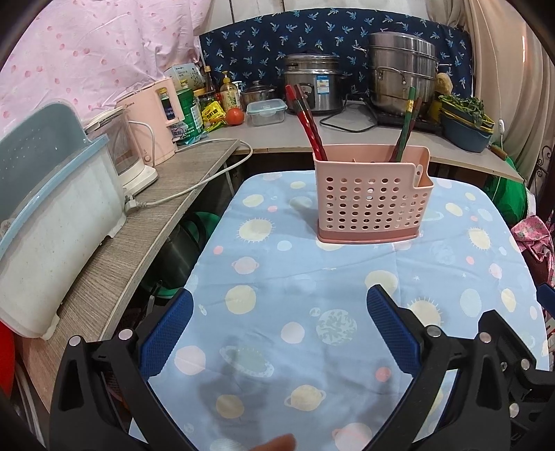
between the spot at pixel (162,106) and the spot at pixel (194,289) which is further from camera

The spot at pixel (162,106).

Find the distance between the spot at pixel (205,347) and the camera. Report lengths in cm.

23.8 centimetres.

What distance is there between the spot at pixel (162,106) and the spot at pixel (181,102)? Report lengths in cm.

10.5 centimetres.

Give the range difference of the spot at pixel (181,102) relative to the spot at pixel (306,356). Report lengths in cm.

36.4 centimetres.

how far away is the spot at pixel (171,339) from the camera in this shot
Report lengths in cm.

7.9 centimetres.

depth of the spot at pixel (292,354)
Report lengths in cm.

22.3 centimetres.

